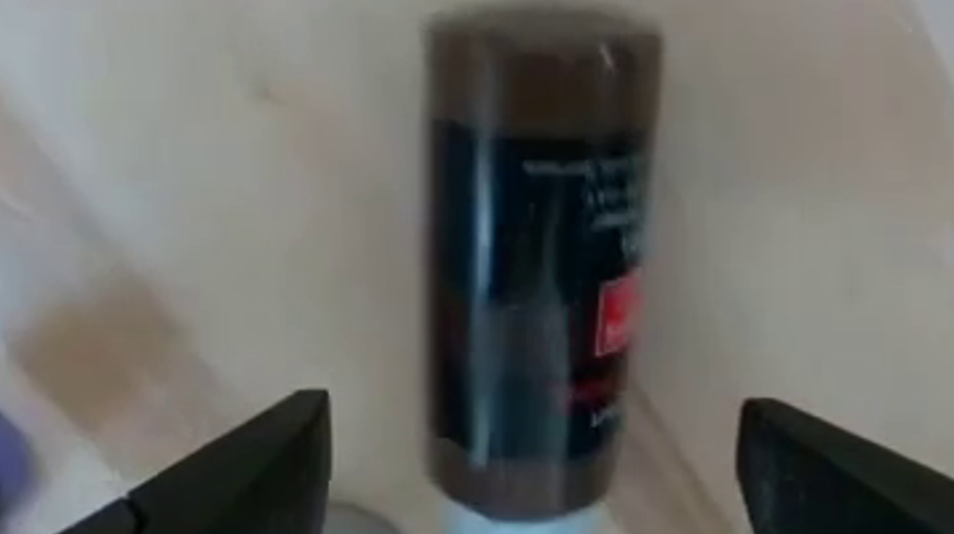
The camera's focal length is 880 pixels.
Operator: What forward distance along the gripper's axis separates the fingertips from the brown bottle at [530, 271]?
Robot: 1.6 cm.
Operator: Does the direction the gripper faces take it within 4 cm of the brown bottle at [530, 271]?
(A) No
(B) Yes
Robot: (B)
